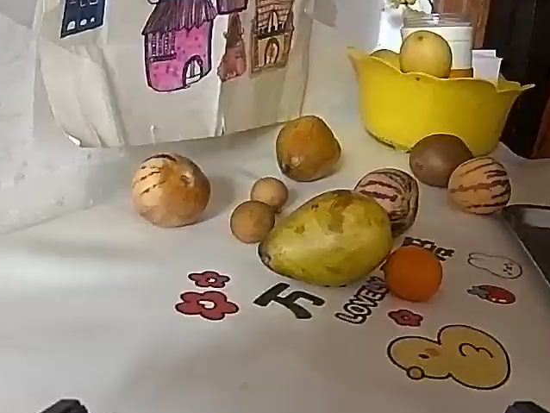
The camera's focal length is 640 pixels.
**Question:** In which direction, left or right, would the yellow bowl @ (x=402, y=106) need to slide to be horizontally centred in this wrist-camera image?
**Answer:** Left

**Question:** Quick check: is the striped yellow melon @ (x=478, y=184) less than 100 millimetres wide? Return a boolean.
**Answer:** True

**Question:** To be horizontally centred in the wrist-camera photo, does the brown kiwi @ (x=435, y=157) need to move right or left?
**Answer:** Left

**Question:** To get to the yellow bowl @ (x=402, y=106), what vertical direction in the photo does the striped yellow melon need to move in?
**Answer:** Up

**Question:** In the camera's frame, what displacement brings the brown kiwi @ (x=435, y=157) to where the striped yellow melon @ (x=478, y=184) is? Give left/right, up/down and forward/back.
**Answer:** Right 21 millimetres, down 32 millimetres and back 68 millimetres

